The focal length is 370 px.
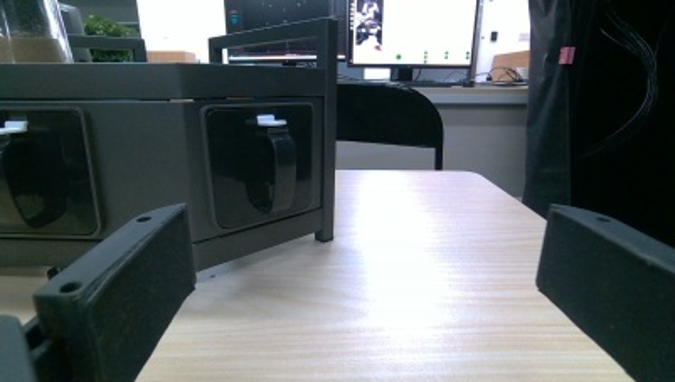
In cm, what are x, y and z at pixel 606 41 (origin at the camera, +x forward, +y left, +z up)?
(117.8, -85.7, 47.7)

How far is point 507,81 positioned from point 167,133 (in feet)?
6.346

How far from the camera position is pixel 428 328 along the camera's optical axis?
0.164m

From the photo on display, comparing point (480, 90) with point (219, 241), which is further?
point (480, 90)

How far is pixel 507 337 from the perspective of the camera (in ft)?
0.523

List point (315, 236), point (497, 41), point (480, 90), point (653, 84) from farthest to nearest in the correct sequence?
point (497, 41) > point (480, 90) > point (653, 84) > point (315, 236)

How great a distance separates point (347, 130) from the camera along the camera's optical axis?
1102mm

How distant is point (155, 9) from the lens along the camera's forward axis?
354.1 cm

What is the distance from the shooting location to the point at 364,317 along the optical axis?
172 mm

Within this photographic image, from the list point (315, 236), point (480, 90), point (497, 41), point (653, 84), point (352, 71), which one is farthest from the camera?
point (497, 41)

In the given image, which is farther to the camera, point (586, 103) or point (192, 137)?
point (586, 103)

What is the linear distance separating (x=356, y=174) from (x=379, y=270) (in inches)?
10.55

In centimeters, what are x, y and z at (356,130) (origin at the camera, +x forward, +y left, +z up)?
(109.2, -5.4, 18.0)

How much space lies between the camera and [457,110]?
162.4 centimetres

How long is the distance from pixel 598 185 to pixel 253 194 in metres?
1.368

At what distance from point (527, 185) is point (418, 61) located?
0.820m

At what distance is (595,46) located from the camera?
1.191m

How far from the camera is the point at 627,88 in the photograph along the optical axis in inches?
45.41

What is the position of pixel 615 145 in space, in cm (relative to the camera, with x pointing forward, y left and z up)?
(117.5, -88.3, 14.4)

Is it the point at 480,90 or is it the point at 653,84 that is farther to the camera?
the point at 480,90

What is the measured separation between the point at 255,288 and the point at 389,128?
2.925ft

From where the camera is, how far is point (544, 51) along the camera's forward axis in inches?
49.79

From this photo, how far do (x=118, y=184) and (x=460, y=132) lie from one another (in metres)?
1.628
